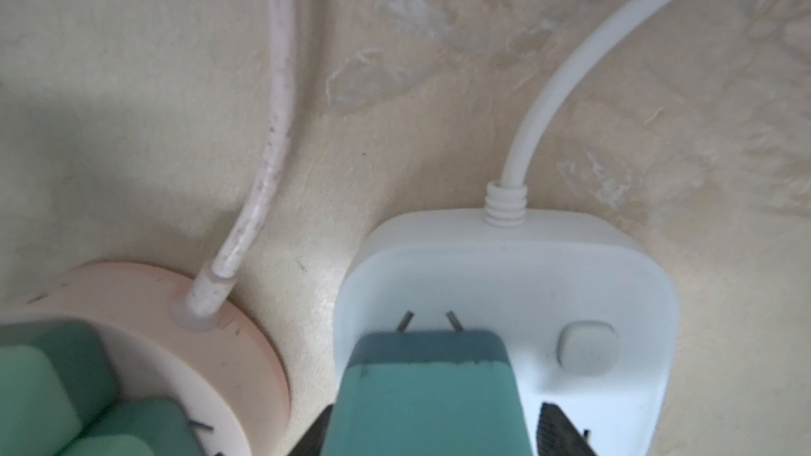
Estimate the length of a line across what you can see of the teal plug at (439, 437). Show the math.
Actual size ≈ 3.9 cm
Opposite edges: (324, 437), (528, 437)
Size in pixels = 528 − 324 = 204 px
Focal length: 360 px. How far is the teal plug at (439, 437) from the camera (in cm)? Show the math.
Depth = focal length × actual size / size in pixels = 360 × 3.9 / 204 = 6.9 cm
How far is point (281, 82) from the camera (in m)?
0.088
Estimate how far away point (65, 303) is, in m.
0.100
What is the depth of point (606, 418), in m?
0.108
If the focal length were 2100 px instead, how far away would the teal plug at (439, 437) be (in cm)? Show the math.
Depth = focal length × actual size / size in pixels = 2100 × 3.9 / 204 = 40.1 cm
